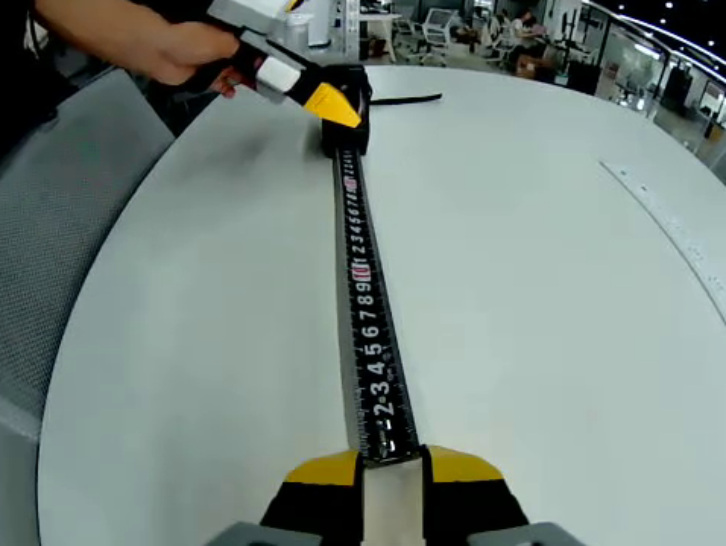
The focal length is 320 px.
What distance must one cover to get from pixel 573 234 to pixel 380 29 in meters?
4.655

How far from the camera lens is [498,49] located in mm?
3815

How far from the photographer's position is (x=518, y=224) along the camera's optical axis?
0.751ft

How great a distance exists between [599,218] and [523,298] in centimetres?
15.0

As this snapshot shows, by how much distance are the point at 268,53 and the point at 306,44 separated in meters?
0.977

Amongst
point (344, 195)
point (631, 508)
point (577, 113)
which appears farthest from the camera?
point (577, 113)

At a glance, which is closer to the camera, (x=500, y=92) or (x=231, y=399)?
(x=231, y=399)

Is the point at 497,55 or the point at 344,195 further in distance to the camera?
the point at 497,55

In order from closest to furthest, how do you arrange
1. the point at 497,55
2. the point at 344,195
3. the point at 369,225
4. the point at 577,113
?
1. the point at 369,225
2. the point at 344,195
3. the point at 577,113
4. the point at 497,55

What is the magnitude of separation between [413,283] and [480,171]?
15.8 cm

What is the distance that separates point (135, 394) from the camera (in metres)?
0.147

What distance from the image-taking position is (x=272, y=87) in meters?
0.223

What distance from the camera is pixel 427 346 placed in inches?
6.47

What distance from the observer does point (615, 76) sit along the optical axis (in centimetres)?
319.1

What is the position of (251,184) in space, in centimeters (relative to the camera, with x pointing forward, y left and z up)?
(27.6, 10.3, 8.1)

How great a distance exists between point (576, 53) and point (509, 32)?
108.7 cm

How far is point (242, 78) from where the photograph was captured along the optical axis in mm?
237

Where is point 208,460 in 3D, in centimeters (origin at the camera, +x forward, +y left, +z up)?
(12.6, 7.9, -8.9)

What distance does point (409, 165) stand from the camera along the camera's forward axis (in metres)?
0.285

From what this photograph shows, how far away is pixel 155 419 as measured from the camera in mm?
138

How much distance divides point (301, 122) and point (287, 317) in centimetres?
28.8

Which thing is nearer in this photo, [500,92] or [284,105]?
[284,105]

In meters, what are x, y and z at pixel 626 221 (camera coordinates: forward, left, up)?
(0.239, -0.259, 0.059)
